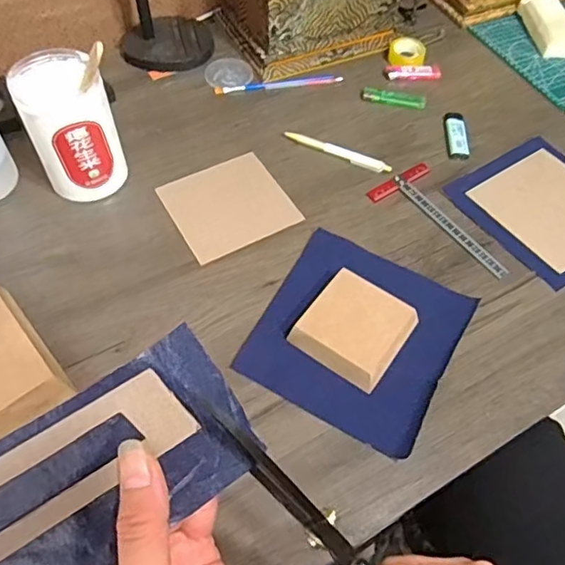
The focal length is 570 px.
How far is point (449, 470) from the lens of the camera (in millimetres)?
473

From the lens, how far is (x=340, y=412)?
0.506 meters

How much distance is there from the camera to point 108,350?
534 mm

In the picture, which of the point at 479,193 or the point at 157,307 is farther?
the point at 479,193

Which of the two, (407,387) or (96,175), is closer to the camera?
(407,387)

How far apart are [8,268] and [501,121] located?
0.608 m

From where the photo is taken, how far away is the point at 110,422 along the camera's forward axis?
0.824 ft

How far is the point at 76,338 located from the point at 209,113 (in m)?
0.337

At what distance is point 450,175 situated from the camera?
2.195 ft

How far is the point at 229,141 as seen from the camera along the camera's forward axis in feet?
2.277

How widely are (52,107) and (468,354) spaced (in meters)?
0.458

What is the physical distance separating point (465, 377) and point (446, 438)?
0.059 meters

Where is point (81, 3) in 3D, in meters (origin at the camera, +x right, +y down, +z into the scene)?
(-0.274, -0.382, 0.766)

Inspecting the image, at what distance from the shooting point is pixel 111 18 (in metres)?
0.793

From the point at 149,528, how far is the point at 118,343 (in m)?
0.318

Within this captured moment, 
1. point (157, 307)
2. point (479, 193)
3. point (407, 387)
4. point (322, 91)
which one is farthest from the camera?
point (322, 91)

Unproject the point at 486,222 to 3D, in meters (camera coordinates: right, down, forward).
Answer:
(0.228, -0.067, 0.619)

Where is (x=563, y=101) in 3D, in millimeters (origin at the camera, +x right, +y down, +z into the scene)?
(386, -248, 743)

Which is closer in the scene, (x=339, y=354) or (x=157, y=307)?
(x=339, y=354)

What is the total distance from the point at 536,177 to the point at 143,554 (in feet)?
1.970

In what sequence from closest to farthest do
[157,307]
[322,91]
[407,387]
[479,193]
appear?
[407,387]
[157,307]
[479,193]
[322,91]

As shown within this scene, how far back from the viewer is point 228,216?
0.622 m

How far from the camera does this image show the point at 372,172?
2.171ft
